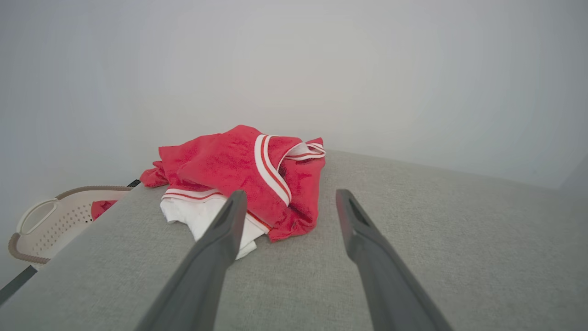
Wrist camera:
What depth does the camera see the surface at (138, 281) at? Report lengths in m. 0.206
is the surface at (45, 95) more distant from the lens than the surface at (463, 186)
(Y/N) Y
What's the length of the vector from the surface at (138, 281) to the surface at (484, 285)? Report lengths in m. 0.331
